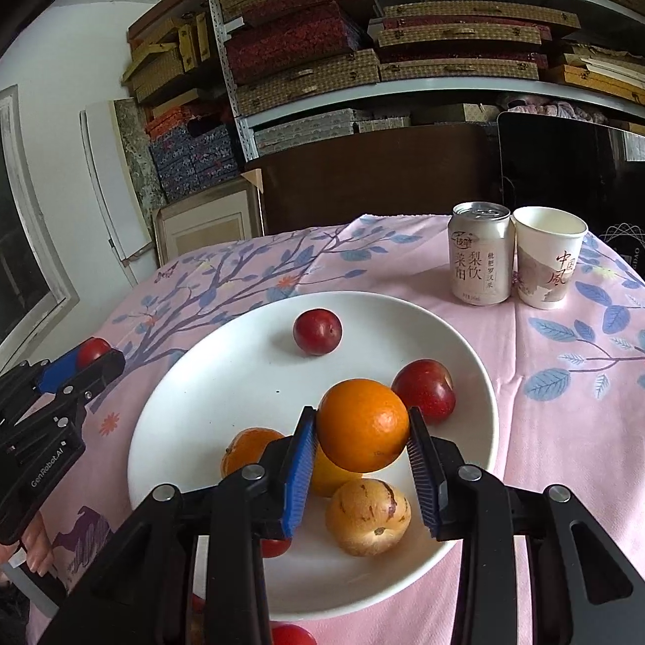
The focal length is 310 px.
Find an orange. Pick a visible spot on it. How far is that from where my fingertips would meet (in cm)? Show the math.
Where the fingertips would meet: pixel (365, 422), depth ≈ 12.9 cm
Orange: pixel (363, 423), depth ≈ 10.1 cm
Forward = object depth − fingertip depth = 10.1 − 12.9 = -2.8 cm
Right of the fingertips ≈ -0.1 cm
Down from the fingertips ≈ -0.8 cm
Distance = √(forward² + right² + down²) = √((-2.8)² + (-0.1)² + (-0.8)²) = 2.9 cm
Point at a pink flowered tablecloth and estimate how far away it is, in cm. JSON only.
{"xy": [583, 397], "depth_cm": 17.6}
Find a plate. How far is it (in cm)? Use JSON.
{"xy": [202, 387], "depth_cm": 24.1}
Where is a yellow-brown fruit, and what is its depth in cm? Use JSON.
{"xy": [367, 516], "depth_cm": 11.8}
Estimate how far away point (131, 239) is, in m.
1.12
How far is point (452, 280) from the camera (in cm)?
29.6
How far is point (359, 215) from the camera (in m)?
1.05
